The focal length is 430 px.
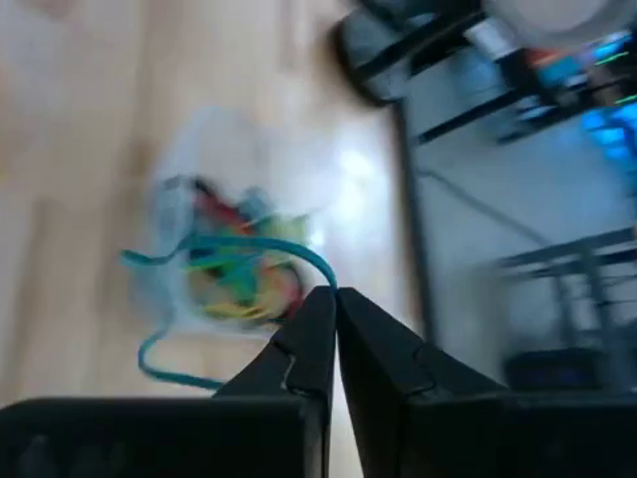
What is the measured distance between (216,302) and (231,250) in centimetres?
3.7

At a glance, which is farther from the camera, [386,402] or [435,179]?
[435,179]

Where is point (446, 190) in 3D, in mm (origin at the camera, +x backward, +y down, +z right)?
(-2677, -297, 781)

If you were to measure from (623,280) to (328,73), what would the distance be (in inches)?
109.38

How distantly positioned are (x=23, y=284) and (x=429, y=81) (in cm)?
290.3

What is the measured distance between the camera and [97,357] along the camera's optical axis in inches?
9.85

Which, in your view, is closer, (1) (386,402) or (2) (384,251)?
(1) (386,402)

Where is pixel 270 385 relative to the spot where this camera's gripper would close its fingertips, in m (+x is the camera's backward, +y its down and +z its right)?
(0.050, 0.002, -0.013)

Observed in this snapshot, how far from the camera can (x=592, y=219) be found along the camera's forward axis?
189.15 inches

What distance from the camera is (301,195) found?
42.1cm

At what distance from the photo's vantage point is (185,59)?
36.0 cm

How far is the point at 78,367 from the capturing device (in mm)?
242

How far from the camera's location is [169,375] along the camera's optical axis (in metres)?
0.279

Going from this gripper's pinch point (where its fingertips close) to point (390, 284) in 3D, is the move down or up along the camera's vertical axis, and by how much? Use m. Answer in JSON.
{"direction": "down", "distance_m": 0.033}

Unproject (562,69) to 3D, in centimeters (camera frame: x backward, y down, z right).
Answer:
(-149.3, -57.8, 83.1)

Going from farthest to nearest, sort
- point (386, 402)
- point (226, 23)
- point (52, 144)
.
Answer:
1. point (226, 23)
2. point (52, 144)
3. point (386, 402)

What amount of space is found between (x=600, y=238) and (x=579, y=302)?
44.3 centimetres

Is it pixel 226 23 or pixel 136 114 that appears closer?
pixel 136 114

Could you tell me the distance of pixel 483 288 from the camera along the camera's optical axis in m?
2.662

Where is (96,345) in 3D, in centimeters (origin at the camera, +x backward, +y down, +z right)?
(-25.1, 6.3, -13.2)

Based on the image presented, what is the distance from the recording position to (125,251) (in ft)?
0.917

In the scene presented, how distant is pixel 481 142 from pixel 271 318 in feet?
10.818

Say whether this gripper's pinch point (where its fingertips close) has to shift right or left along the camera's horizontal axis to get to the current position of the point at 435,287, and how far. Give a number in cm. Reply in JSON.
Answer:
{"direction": "right", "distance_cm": 13.4}

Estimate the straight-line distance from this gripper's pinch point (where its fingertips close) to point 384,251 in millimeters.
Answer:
394

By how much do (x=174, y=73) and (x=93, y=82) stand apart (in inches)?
2.81

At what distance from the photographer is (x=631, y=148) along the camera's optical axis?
4.314 meters

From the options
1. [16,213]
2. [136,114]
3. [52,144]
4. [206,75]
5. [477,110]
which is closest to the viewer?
[16,213]
